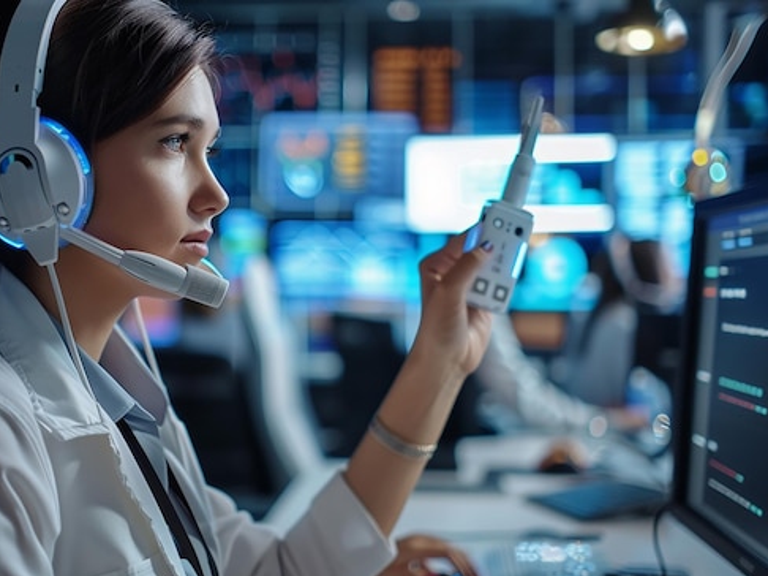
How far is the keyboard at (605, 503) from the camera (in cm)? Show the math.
Edges: (538, 504), (659, 491)
True size ~ 22.5 cm
Size in the image = sqrt((659 - 538)**2 + (504 - 491)**2) = 122 px
Focal length ~ 900 px
Distance from the camera = focal length * true size / size in the image = 900 * 22.5 / 122 = 166.0 cm
